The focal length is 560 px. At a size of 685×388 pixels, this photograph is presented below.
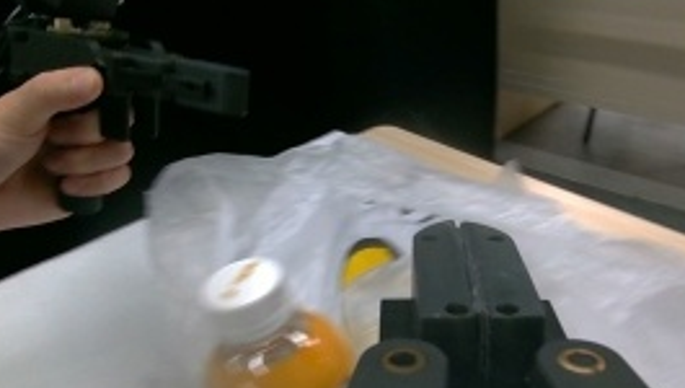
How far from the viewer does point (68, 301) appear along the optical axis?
520 mm

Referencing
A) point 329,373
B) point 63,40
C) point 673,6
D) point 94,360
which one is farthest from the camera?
point 673,6

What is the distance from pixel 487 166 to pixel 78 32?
1.359 feet

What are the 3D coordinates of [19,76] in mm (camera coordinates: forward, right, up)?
(320, -168, 61)

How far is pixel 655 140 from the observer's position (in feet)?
6.17

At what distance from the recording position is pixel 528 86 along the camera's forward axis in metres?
1.80

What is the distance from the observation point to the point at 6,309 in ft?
1.74

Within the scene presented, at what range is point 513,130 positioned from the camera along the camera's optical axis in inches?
85.44

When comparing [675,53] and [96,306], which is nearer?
[96,306]

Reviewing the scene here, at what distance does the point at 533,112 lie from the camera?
221.6cm

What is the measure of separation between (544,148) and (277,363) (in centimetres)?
196.7

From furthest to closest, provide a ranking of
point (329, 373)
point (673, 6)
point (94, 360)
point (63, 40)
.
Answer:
point (673, 6) > point (94, 360) > point (63, 40) > point (329, 373)

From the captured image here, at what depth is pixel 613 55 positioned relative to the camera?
151.6cm

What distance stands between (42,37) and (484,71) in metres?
1.33

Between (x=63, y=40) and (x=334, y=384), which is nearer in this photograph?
(x=334, y=384)

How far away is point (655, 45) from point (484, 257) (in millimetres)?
1589

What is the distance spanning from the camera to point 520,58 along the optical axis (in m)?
1.78

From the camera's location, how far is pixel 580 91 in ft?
5.44

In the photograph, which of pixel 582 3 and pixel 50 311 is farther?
pixel 582 3

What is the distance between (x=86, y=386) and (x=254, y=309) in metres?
0.29

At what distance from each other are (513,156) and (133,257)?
1669 millimetres

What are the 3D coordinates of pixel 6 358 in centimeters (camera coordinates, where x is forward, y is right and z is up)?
(46.8, -26.4, -13.1)

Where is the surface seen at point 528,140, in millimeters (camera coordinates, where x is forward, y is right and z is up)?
(2079, 707, 201)
